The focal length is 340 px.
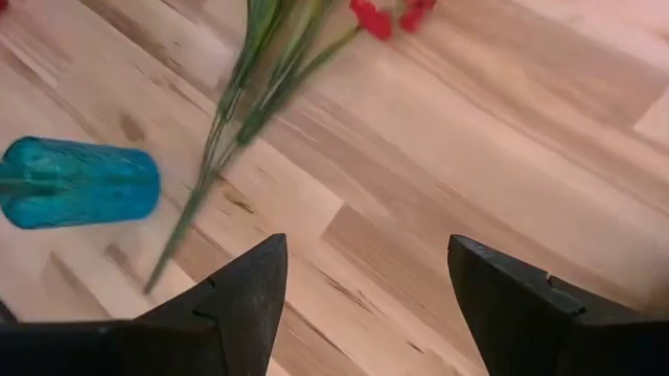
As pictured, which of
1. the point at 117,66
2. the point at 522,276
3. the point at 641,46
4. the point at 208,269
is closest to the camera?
the point at 522,276

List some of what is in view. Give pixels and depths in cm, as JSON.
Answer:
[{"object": "vase", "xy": [78, 182], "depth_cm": 23.3}]

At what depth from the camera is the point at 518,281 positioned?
0.071 metres

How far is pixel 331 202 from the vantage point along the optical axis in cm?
24.2

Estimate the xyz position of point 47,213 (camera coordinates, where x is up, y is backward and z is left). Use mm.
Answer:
(-17, -223, 196)

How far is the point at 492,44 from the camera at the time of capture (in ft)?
0.681

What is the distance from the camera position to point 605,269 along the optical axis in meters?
0.189

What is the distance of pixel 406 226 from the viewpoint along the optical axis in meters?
0.225

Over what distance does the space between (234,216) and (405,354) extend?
0.161 meters

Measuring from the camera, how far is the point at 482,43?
209 millimetres

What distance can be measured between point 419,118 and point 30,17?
41.8cm

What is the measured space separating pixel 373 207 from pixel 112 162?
202 mm

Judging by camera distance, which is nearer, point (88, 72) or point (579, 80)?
point (579, 80)

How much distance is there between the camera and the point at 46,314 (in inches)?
13.50

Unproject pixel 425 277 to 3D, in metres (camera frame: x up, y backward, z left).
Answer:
(-0.058, -0.221, -0.056)

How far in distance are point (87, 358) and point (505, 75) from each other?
0.753 feet

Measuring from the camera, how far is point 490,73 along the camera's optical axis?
208 mm

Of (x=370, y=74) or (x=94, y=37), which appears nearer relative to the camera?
(x=370, y=74)
